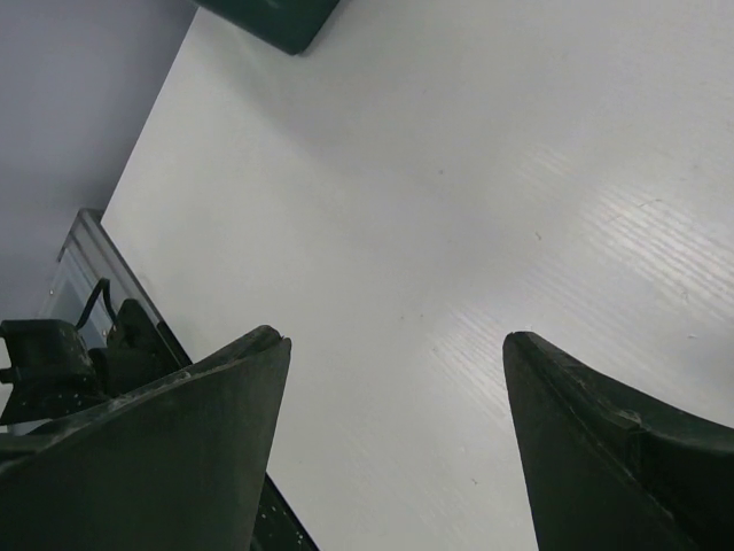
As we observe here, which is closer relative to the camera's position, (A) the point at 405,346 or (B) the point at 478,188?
(B) the point at 478,188

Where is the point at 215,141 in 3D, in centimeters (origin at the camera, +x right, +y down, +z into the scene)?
(-16.3, -14.4, 54.5)

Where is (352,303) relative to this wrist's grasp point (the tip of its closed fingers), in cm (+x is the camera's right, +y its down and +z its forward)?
(-1.9, 0.5, 25.8)

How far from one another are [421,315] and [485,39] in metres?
0.209

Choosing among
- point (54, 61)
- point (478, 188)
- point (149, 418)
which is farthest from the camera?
point (54, 61)

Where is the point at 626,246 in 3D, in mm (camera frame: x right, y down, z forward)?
(156, -18, 286)

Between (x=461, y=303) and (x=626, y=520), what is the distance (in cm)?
28.3

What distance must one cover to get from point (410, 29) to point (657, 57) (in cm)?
19.5

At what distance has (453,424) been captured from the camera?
34.2 centimetres

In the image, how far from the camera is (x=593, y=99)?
306 millimetres

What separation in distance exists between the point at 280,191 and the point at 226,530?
0.398 meters

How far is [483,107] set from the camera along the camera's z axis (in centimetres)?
35.3

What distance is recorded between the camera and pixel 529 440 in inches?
4.64

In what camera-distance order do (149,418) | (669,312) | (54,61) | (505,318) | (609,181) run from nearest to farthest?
(149,418) < (669,312) < (609,181) < (505,318) < (54,61)

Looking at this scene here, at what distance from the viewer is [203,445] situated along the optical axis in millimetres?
90

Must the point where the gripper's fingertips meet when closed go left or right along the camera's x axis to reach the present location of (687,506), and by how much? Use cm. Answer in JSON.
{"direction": "right", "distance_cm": 2.8}

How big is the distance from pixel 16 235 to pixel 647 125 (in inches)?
29.23

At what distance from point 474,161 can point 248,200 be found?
24.5 centimetres

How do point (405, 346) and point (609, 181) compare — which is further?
point (405, 346)

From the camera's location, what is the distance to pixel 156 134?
61.7 centimetres

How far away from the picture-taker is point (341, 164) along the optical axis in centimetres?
43.1

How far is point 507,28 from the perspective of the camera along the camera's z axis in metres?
0.348

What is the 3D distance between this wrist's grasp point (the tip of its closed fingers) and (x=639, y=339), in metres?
0.198

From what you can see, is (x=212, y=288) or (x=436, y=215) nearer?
(x=436, y=215)

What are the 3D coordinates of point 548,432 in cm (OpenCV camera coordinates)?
(3.9, 3.3, 10.3)

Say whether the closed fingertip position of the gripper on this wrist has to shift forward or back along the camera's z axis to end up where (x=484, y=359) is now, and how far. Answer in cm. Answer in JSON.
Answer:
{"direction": "forward", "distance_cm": 18.4}

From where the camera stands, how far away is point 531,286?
1.045 ft
